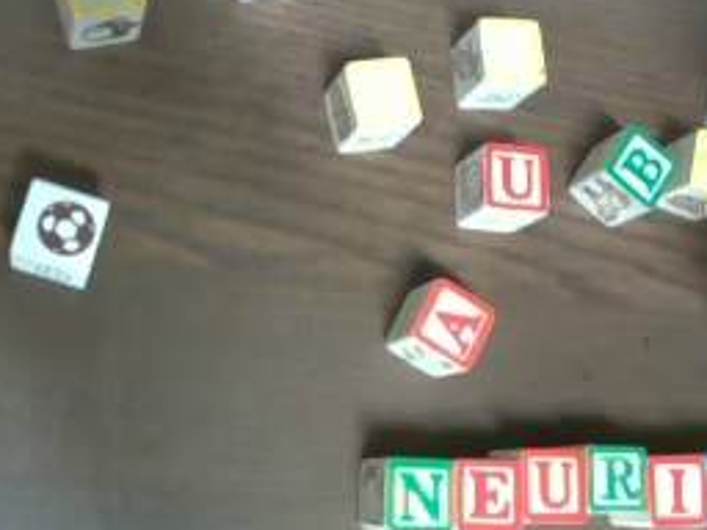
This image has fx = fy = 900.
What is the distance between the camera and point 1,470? approximately 13.0 in
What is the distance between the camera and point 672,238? approximately 18.3 in
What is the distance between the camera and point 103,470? approximately 13.5 in
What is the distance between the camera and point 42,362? approximately 13.6 in
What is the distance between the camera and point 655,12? approximately 19.4 in
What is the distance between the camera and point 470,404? approximately 16.0 in
